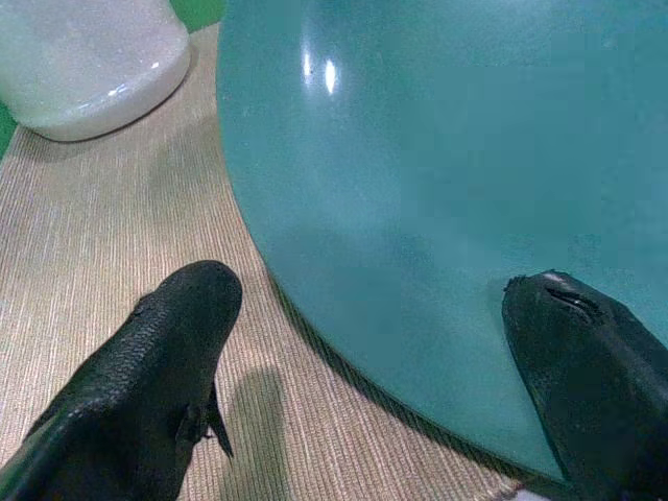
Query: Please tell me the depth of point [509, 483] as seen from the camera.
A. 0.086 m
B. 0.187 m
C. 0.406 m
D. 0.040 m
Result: A
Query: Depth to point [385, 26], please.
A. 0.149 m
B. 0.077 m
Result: A
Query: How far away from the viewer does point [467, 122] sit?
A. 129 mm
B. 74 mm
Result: A
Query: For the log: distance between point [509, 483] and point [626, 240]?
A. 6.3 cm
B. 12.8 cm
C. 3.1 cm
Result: A
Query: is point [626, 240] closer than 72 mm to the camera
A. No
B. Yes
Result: A
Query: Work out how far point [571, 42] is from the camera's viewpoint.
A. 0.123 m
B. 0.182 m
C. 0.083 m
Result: A
